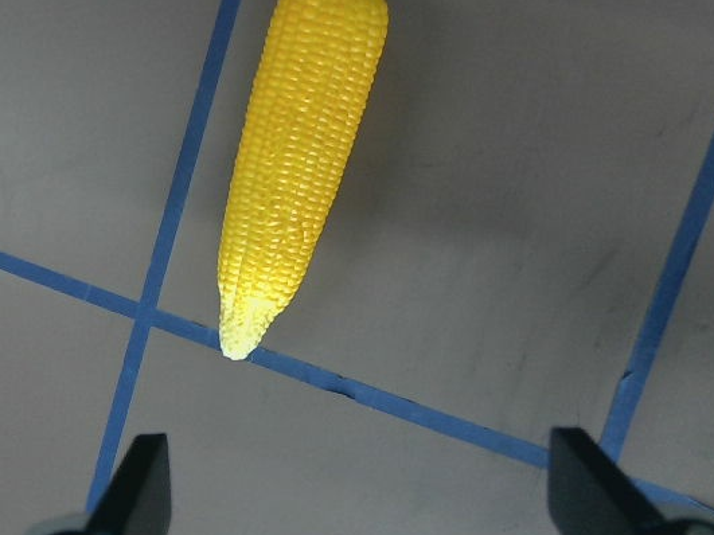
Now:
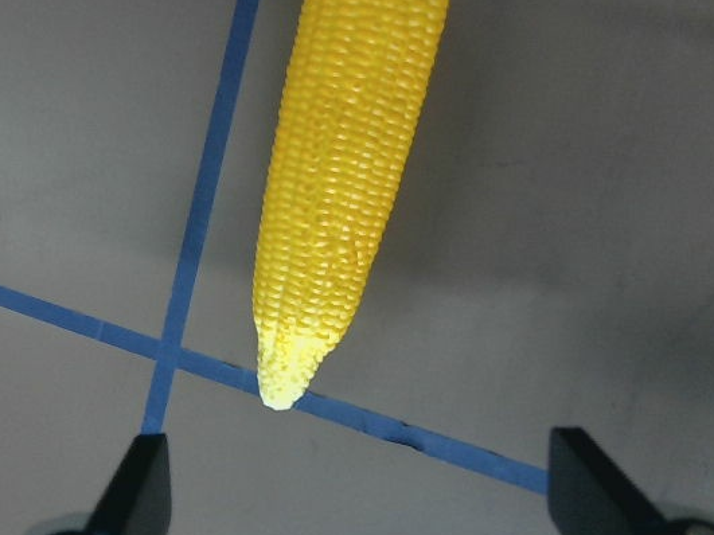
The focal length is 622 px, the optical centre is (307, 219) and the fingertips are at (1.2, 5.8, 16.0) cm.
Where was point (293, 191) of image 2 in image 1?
[253, 180]
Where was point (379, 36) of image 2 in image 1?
[327, 59]
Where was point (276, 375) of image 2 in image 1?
[234, 330]
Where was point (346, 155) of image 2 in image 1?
[296, 152]
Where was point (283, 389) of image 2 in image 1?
[239, 341]
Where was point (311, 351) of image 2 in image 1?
[263, 311]
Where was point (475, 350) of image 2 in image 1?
[400, 316]
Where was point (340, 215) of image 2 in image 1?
[290, 201]
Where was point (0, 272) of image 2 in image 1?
[3, 240]
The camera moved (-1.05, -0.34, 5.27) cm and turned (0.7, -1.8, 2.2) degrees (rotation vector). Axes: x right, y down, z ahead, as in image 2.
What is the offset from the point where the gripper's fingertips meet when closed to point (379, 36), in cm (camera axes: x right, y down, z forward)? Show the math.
Match in image 1: (327, 59)
Lens distortion: small
Without the rotation = (327, 59) rotated by (-0.7, 1.8, -2.2) degrees = (340, 66)
Parallax in x = 340 − 379 = -39 px
Pixels from centre = 340 − 307 = 33 px
Depth = (focal length × move right − pixels from centre × move ahead) ÷ parallax = (622 × (-1.05) − 33 × 5.27) ÷ (-39) = (-653.1 − 173.91) ÷ (-39) = -827.01 ÷ (-39) = 21.2 cm
Right of the camera = (x − centre x) × depth ÷ focal length = (379 − 307) × 21.2 ÷ 622 = 2.5 cm
Down from the camera = (y − centre y) × depth ÷ focal length = (36 − 219) × 21.2 ÷ 622 = -6.2 cm
Offset = (right, down, depth) − fingertips = (2.5, -6.2, 21.2) − (1.2, 5.8, 16.0) = (1.3, -12.0, 5.2) cm
Between the fingers? no
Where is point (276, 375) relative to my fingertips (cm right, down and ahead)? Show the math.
Match in image 1: (234, 330)
Lens distortion: small
Without the rotation = (234, 330) rotated by (-0.7, 1.8, -2.2) degrees = (258, 340)
Parallax in y = 340 − 375 = -35 px
Pixels from centre = 340 − 219 = 121 px
Depth = (focal length × move down − pixels from centre × move ahead) ÷ parallax = (622 × (-0.34) − 121 × 5.27) ÷ (-35) = (-211.48 − 637.67) ÷ (-35) = -849.15 ÷ (-35) = 24.3 cm
Right of the camera = (x − centre x) × depth ÷ focal length = (276 − 307) × 24.3 ÷ 622 = -1.2 cm
Down from the camera = (y − centre y) × depth ÷ focal length = (375 − 219) × 24.3 ÷ 622 = 6.1 cm
Offset = (right, down, depth) − fingertips = (-1.2, 6.1, 24.3) − (1.2, 5.8, 16.0) = (-2.4, 0.3, 8.3) cm
Between the fingers? no
